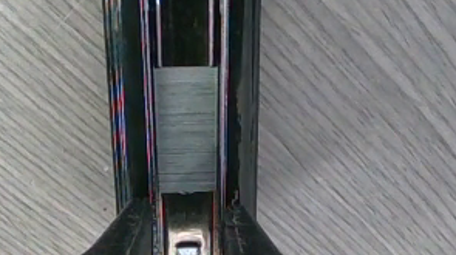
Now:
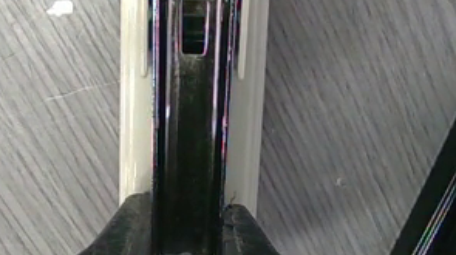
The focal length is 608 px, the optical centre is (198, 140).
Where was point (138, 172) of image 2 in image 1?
moved
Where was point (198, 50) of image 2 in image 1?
moved
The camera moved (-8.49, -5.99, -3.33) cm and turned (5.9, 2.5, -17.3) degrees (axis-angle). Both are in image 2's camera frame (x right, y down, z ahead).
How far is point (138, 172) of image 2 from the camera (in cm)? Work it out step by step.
Same point in image 1: it moved, so can't triangulate
Depth by eye ≈ 13.2 cm
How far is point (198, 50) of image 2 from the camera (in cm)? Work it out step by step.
Same point in image 1: it moved, so can't triangulate
Depth by eye ≈ 11.5 cm
